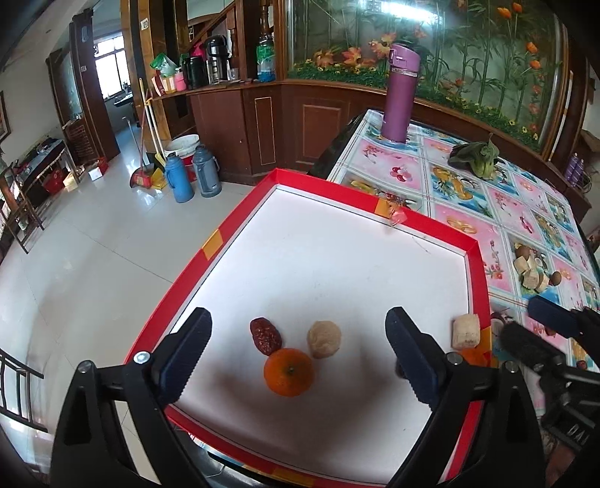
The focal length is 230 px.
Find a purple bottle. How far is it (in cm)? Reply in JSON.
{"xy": [401, 98], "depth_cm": 37.1}
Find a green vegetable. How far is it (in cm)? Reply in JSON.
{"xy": [474, 156], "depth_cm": 34.0}
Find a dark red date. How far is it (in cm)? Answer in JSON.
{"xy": [265, 336], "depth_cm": 15.1}
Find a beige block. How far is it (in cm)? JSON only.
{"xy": [466, 330], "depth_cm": 14.9}
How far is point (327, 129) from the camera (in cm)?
126.8
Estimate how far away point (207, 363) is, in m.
0.15
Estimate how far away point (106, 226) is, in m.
1.37
